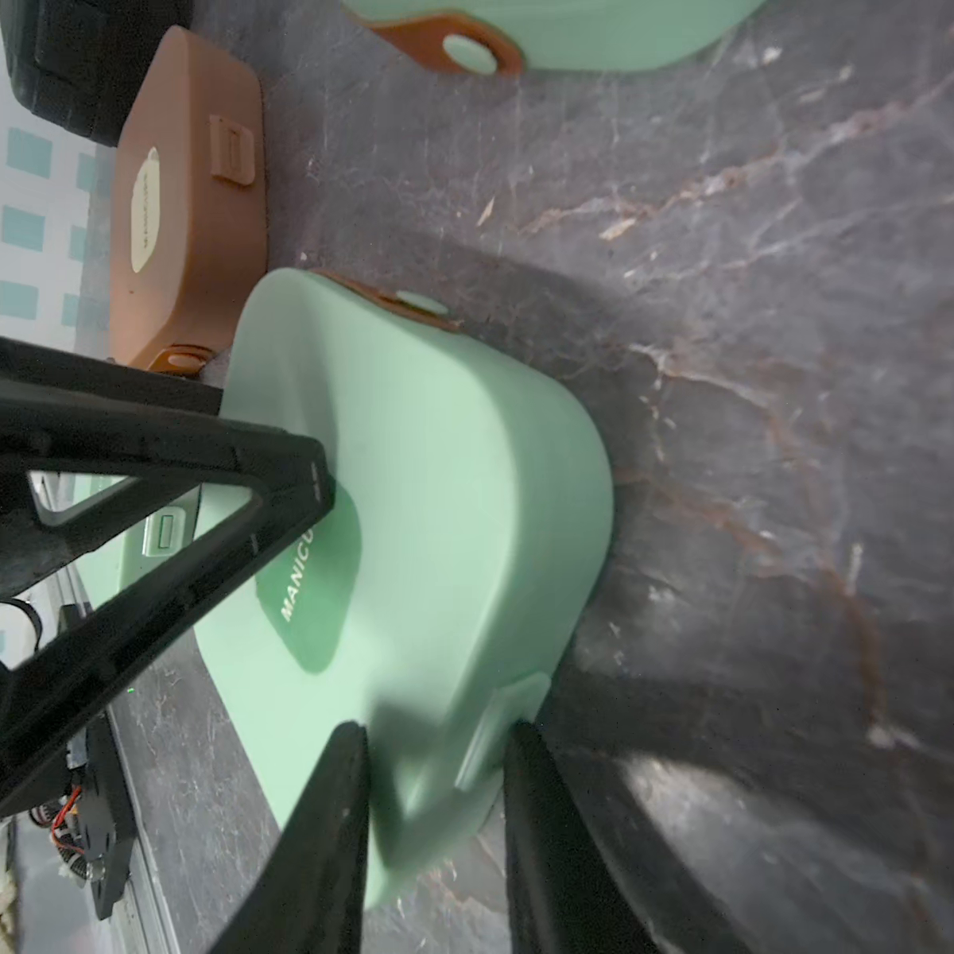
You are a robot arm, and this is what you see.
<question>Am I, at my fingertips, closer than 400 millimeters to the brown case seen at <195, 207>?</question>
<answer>yep</answer>
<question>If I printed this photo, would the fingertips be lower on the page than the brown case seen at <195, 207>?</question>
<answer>yep</answer>
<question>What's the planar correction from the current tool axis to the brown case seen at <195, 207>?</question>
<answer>85 millimeters to the left, 80 millimeters up</answer>
